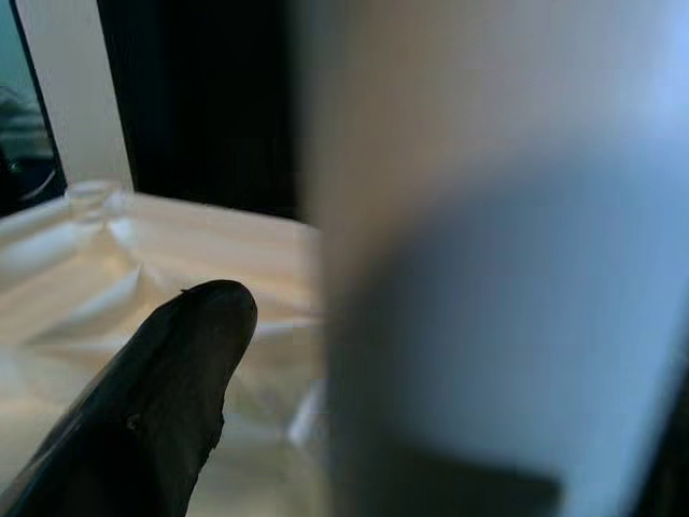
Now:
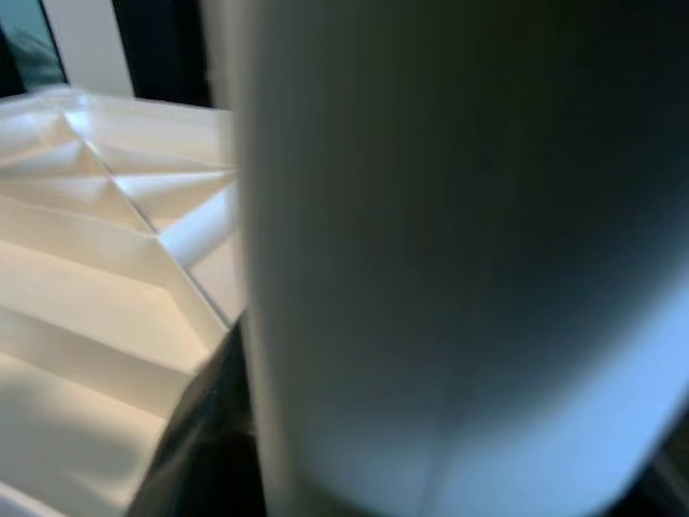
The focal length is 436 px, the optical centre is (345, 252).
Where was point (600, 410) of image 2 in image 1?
out of view
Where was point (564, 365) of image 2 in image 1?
out of view
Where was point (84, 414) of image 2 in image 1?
out of view
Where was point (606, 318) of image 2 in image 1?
out of view
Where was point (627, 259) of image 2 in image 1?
out of view
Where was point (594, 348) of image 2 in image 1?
out of view
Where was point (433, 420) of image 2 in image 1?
out of view
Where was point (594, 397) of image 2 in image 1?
out of view
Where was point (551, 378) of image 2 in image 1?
out of view
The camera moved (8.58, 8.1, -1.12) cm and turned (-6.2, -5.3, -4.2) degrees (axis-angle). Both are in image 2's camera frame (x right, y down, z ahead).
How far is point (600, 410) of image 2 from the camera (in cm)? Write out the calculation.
In image 1: out of view, so can't triangulate
Depth ≈ 6.8 cm
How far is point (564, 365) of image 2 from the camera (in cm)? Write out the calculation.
In image 1: out of view, so can't triangulate
Depth ≈ 6.3 cm
